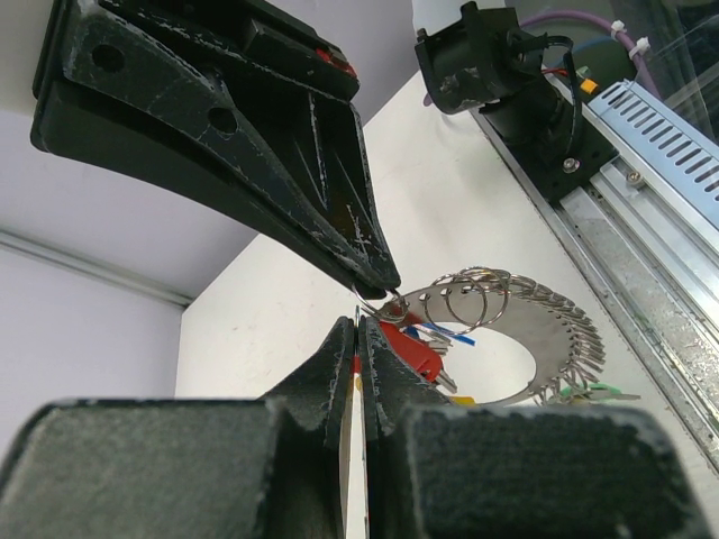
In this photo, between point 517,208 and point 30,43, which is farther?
point 517,208

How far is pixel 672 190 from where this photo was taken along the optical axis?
334 mm

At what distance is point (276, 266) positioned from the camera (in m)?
0.721

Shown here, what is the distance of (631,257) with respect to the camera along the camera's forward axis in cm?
33.7

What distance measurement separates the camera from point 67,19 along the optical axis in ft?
0.392

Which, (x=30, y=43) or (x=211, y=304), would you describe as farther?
(x=211, y=304)

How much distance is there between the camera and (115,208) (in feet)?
2.584

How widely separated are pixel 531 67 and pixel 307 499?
400mm

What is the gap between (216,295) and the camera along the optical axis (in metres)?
0.849

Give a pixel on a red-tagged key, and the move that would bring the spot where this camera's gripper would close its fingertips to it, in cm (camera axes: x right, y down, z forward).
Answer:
[411,348], offset (2.0, 1.1, 2.2)

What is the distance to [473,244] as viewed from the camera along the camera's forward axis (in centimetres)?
45.0

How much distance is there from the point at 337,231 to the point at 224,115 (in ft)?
0.169

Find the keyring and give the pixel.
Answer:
(539, 337)

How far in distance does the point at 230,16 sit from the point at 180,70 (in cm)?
4.2

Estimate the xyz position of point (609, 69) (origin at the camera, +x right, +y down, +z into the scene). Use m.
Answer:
(0.240, -0.197, 0.420)

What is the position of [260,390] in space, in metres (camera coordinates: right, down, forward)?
(-0.142, 0.166, 0.626)

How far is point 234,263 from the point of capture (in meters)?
0.844

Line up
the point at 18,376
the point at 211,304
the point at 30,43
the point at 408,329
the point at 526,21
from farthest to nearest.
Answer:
the point at 211,304 → the point at 18,376 → the point at 526,21 → the point at 408,329 → the point at 30,43

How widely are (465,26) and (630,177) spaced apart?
0.596ft
